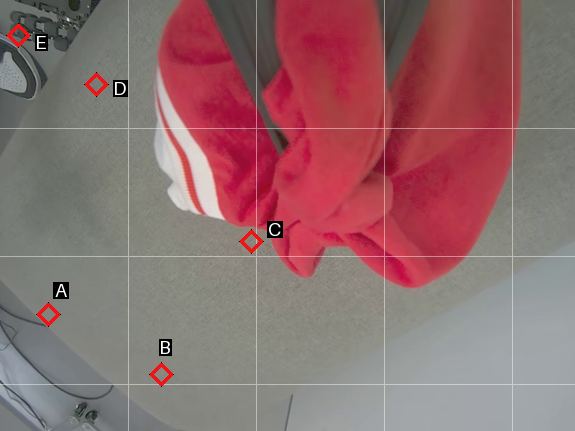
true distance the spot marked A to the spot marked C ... 37.5 cm
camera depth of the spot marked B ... 45.3 cm
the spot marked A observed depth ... 46.3 cm
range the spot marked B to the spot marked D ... 40.5 cm
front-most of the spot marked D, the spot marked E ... The spot marked D
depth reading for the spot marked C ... 32.7 cm
